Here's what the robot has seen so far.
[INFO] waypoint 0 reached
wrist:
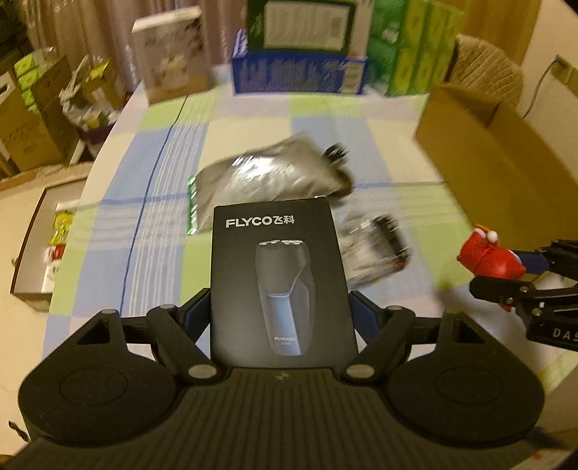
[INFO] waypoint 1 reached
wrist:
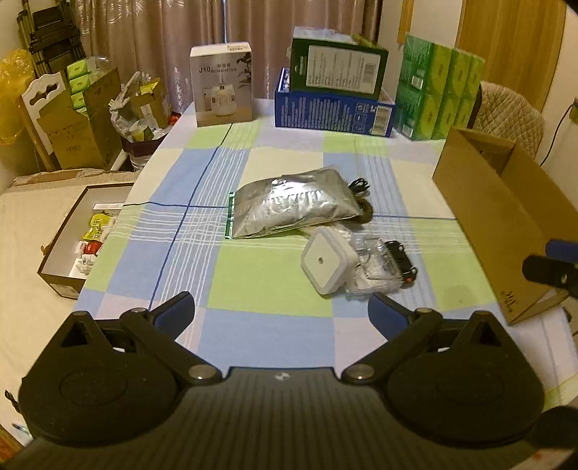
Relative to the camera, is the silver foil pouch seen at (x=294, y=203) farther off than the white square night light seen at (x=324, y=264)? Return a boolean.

True

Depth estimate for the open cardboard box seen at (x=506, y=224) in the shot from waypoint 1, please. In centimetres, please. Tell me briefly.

Estimated at 28.5cm.

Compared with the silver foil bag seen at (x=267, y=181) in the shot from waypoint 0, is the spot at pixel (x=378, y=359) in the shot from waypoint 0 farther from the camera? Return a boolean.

False

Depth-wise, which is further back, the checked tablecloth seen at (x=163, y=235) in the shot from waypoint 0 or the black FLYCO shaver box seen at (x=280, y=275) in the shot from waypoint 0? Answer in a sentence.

It's the checked tablecloth.

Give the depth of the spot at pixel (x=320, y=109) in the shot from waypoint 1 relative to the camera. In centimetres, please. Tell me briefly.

Somewhere near 55.5cm.

